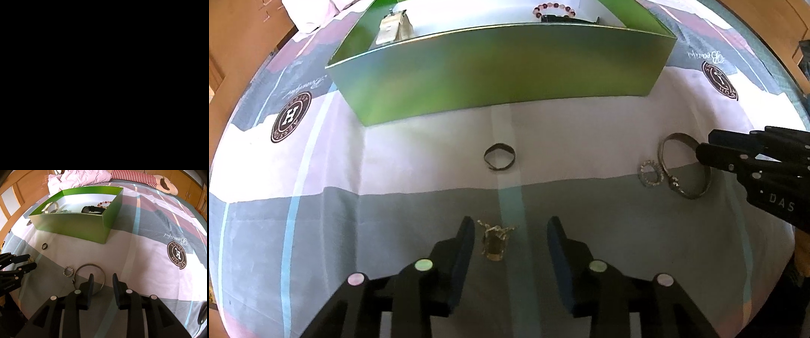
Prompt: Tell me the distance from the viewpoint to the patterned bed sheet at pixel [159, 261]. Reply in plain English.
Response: That's 14.8 cm.

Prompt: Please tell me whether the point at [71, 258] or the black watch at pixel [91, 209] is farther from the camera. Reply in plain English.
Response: The black watch at pixel [91, 209] is more distant.

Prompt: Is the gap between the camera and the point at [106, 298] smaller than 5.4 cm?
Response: no

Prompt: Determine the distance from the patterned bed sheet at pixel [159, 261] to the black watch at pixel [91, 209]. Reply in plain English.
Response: About 22.8 cm, straight-line.

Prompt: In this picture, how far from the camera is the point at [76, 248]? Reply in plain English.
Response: Its depth is about 17.4 cm.

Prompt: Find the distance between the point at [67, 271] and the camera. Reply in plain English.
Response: It's about 14.9 cm away.

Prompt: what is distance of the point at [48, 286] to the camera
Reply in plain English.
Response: 13.1 cm, roughly.

